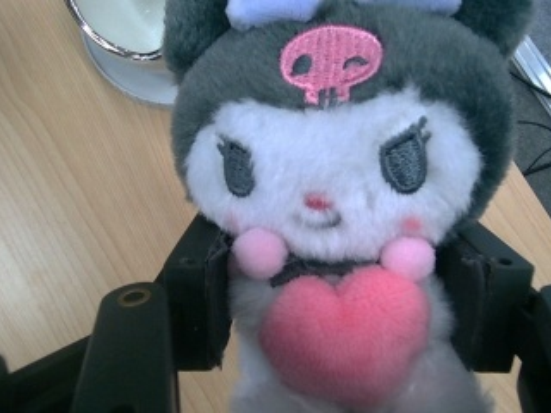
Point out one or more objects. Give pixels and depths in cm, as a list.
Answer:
- small plush toy [331, 184]: 7.1 cm
- bowl [124, 26]: 32.6 cm

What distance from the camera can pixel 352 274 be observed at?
76mm

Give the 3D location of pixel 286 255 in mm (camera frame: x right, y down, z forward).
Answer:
(3, 10, 79)

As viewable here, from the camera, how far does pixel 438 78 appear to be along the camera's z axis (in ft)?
0.21

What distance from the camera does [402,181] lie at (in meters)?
0.07

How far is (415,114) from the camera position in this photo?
0.219ft

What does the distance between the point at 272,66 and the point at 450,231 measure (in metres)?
0.05

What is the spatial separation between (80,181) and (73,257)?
0.07 meters

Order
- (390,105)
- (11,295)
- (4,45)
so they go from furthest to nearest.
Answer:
(4,45) → (11,295) → (390,105)

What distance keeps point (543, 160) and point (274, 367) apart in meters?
1.19

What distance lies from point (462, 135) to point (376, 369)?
4.6 cm

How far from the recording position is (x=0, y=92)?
1.128 ft

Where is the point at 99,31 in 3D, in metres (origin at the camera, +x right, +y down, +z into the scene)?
(-0.145, -0.145, 0.315)

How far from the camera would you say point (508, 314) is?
0.229 feet

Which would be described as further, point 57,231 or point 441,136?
point 57,231

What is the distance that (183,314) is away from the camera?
0.07 m

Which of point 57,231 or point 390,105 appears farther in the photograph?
point 57,231

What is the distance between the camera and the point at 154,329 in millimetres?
62
